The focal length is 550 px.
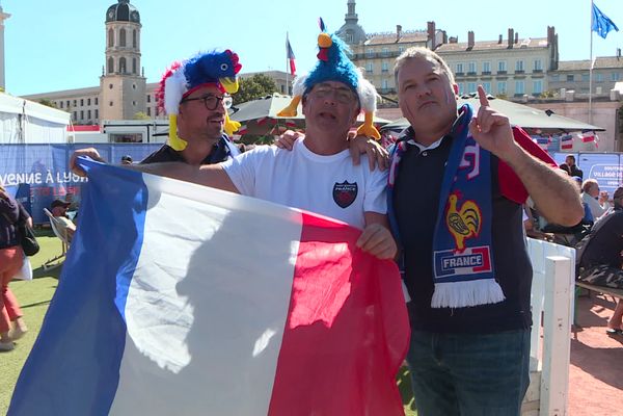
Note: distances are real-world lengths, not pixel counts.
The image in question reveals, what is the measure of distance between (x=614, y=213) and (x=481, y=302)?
4.69 metres

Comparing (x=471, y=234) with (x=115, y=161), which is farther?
(x=115, y=161)

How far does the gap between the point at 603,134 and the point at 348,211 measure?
162ft

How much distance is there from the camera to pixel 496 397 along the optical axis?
2039 millimetres

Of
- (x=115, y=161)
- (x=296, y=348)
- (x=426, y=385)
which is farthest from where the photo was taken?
(x=115, y=161)

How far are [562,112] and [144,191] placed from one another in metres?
50.6

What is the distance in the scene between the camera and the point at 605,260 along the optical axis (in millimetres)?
5758

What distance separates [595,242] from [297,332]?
491cm

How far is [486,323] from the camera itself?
203 cm

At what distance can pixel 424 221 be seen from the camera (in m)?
2.12

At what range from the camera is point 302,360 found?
1.92 m

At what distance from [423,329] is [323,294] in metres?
0.45

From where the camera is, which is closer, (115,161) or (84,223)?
(84,223)

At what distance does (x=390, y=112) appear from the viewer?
4703cm

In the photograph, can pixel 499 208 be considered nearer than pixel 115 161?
Yes

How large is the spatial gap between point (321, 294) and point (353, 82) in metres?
0.87

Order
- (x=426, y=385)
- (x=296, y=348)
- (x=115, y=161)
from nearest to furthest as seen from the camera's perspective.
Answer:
1. (x=296, y=348)
2. (x=426, y=385)
3. (x=115, y=161)

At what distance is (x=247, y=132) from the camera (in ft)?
38.5

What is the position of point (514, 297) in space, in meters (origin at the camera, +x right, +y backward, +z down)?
(0.75, -2.04, 0.33)

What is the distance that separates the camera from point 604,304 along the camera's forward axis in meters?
7.35

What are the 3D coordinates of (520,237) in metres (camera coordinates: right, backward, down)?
(0.79, -2.10, 0.11)

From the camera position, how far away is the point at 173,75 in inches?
118

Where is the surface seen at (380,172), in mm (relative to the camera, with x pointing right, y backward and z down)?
(277, -2225, -144)
